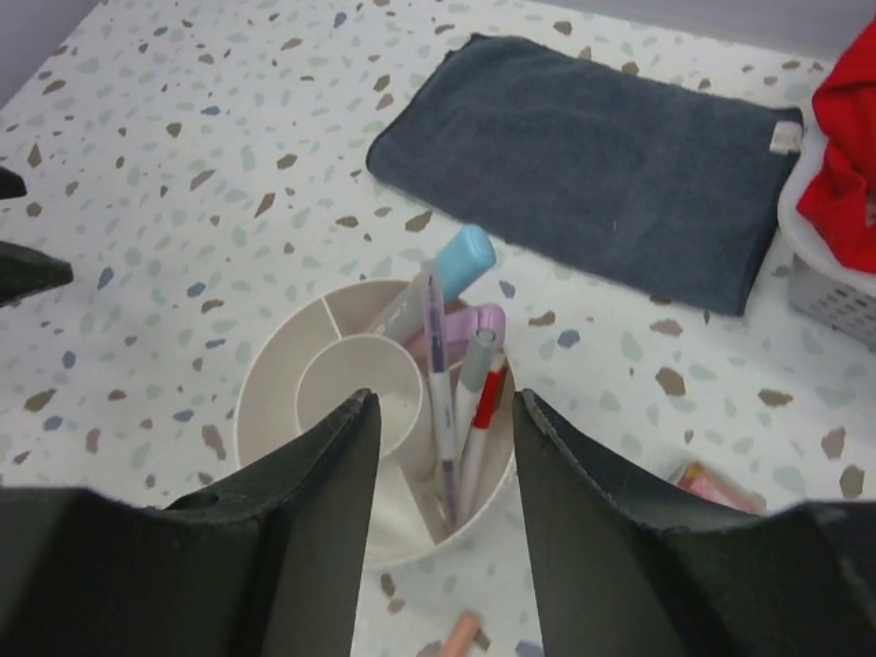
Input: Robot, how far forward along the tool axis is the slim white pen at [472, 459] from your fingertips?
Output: That'd be 4.2 cm.
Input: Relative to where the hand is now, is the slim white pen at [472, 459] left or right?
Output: For the slim white pen at [472, 459], it's right.
